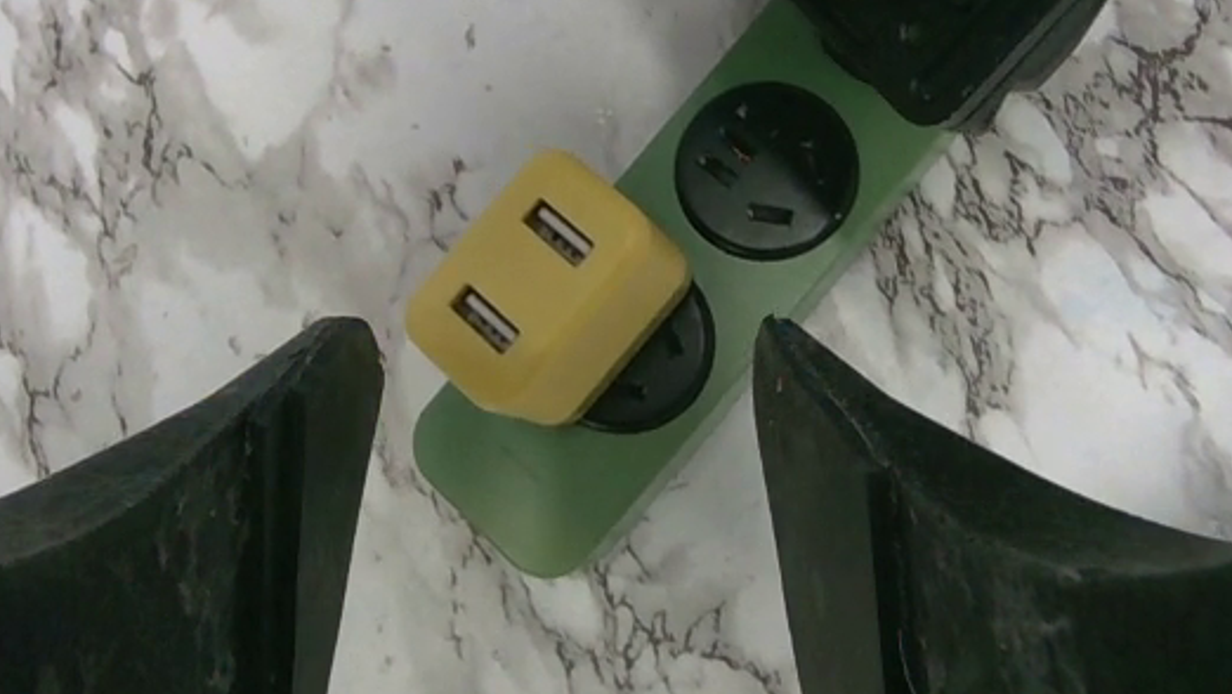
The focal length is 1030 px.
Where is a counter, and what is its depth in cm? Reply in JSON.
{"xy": [62, 112], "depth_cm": 27.6}
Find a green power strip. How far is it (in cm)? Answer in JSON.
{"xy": [770, 194], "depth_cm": 20.6}
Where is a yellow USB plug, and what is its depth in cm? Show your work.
Position in the image: (546, 317)
Endpoints: (463, 395), (630, 199)
Apparent size = √((630 − 463)² + (395 − 199)²) = 257 px
True size ≈ 4.2 cm
Depth = focal length × true size / apparent size = 1030 × 4.2 / 257 = 16.8 cm
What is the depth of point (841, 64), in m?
0.210
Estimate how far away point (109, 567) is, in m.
0.069
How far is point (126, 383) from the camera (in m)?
0.257
